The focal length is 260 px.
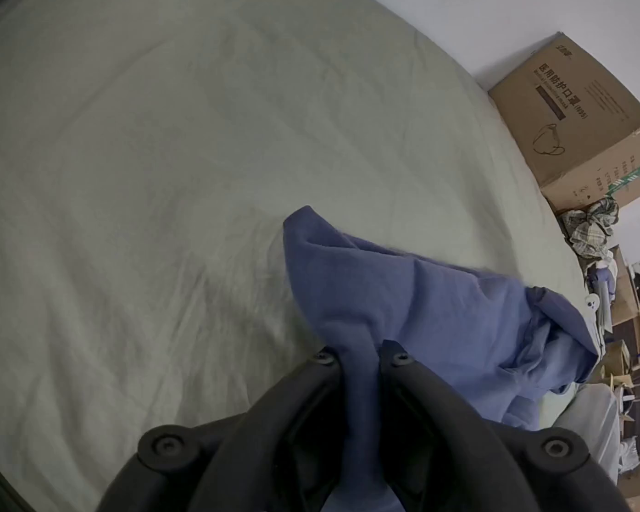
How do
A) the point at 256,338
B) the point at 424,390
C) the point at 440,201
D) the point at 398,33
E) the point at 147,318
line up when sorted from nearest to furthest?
the point at 424,390 → the point at 147,318 → the point at 256,338 → the point at 440,201 → the point at 398,33

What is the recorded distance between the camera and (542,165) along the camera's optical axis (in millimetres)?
613

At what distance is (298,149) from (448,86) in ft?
1.70

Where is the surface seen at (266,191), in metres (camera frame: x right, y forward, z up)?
(-0.035, 0.160, 0.040)

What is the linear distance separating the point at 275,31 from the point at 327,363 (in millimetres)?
335

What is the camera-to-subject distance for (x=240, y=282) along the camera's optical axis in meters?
0.13

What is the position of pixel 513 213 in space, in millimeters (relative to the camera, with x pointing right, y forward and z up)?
(340, 369, 71)

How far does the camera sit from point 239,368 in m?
0.12

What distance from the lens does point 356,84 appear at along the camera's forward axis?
260mm

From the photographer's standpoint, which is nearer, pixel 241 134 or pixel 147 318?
pixel 147 318

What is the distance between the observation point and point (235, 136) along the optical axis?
161mm

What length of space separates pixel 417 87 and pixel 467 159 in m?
0.15

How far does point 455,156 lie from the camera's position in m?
0.32

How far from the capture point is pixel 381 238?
193 millimetres

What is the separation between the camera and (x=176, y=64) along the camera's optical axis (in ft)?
0.51

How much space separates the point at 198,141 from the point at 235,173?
0.113 ft

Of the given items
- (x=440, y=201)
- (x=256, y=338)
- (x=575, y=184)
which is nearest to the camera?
(x=256, y=338)

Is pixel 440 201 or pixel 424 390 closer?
pixel 424 390

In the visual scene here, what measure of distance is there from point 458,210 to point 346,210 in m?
0.16

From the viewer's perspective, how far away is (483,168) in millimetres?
365

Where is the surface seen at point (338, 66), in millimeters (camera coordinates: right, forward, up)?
(14, 258, 228)

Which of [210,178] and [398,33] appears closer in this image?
[210,178]

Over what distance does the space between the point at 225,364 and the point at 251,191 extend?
0.325ft
